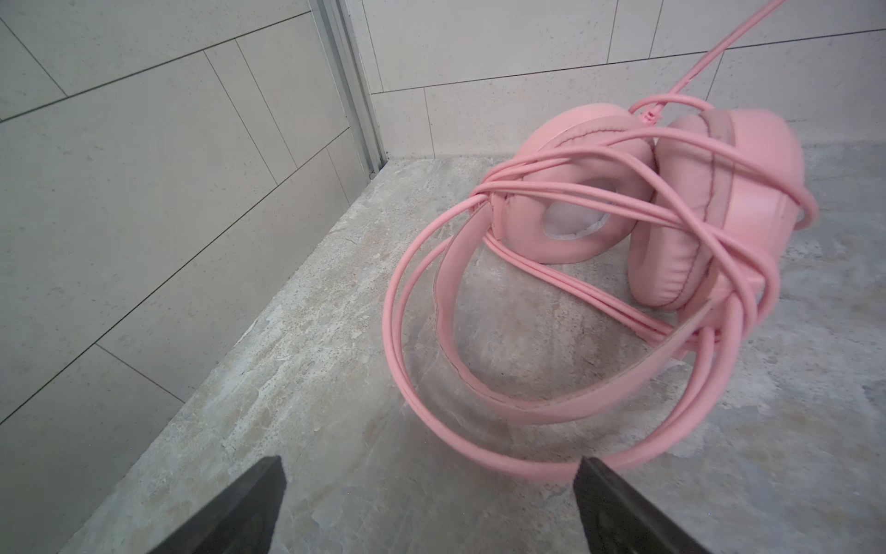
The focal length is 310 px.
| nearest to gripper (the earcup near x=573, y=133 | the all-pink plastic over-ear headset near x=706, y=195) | the all-pink plastic over-ear headset |
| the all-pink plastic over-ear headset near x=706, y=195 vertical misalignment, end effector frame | up by 0.064 m |
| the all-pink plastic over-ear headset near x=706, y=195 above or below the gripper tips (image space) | above |
